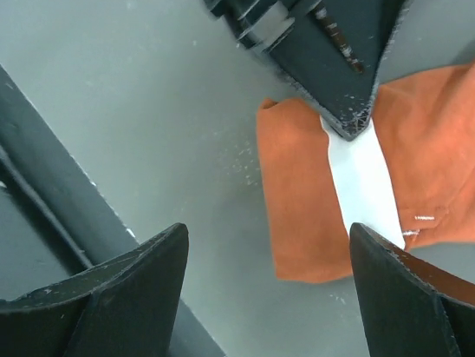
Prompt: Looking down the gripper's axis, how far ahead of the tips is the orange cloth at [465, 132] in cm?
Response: 4.5 centimetres

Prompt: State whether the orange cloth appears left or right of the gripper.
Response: right

